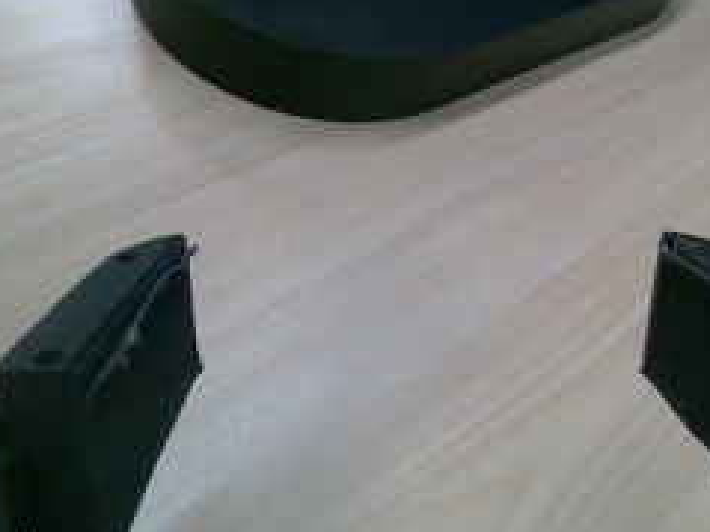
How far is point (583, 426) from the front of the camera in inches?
7.08

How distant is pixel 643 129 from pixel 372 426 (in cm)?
17.6

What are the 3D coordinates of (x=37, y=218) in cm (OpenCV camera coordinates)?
(-8.7, -1.3, 17.7)

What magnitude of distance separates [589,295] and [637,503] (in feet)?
0.21

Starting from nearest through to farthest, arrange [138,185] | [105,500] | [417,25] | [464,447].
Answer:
[105,500], [464,447], [138,185], [417,25]

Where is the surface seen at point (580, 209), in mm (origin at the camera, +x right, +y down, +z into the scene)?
(80, -20, 226)

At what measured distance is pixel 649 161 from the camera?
9.83 inches

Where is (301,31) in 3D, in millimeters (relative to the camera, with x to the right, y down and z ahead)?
(-21, -91, 245)

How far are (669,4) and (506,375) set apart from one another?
24.9 centimetres

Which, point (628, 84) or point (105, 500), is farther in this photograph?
point (628, 84)

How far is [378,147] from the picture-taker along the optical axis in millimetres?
221

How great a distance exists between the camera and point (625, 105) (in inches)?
10.50

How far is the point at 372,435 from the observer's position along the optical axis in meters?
0.17

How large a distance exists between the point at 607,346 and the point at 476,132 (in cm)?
9.0

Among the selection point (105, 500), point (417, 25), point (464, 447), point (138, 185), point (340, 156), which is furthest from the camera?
point (417, 25)

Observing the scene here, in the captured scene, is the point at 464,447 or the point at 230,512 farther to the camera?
the point at 464,447

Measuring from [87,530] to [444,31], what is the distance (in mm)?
242

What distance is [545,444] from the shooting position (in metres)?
0.17

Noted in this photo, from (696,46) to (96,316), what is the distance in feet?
1.06

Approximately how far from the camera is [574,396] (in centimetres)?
18.5

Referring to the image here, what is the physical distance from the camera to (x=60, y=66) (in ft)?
0.68

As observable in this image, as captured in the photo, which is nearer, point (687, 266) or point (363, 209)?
point (687, 266)

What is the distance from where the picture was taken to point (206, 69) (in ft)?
0.70
